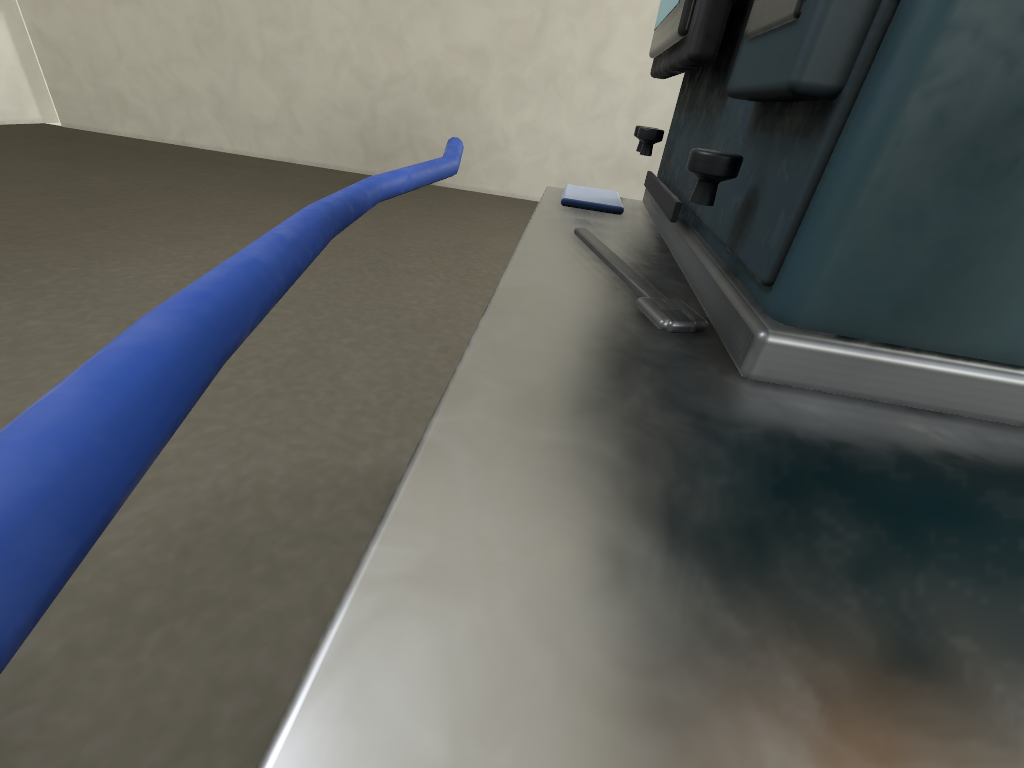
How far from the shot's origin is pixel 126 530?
115.3cm

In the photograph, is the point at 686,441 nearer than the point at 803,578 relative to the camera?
No

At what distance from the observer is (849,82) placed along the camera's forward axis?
343 millimetres

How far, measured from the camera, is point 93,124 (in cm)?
576.4

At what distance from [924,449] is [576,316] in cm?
31.4

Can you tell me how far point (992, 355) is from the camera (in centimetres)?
39.3

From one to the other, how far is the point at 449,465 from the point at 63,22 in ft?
27.044

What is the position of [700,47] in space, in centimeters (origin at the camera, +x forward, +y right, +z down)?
(60.3, 25.0, -44.6)

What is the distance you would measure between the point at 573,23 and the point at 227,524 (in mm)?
5406

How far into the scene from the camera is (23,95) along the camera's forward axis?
5.626 metres

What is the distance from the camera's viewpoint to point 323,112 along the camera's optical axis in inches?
209.46

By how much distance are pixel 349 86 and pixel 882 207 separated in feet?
20.200

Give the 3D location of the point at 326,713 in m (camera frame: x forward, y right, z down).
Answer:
(0.163, -0.066, 0.118)

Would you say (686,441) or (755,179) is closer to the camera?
(686,441)

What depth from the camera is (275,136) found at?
18.151ft

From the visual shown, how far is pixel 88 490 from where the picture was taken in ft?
0.554

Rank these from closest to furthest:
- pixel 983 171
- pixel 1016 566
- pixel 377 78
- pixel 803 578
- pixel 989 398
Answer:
pixel 803 578, pixel 1016 566, pixel 983 171, pixel 989 398, pixel 377 78

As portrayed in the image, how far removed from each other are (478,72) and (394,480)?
505.7 cm

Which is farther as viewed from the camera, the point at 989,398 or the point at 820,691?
the point at 989,398

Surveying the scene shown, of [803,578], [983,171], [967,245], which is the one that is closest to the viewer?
[803,578]

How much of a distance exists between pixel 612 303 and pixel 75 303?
2.636 meters

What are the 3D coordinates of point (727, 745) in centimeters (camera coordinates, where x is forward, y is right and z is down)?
(17.0, 8.0, 13.5)

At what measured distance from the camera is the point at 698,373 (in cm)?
41.7
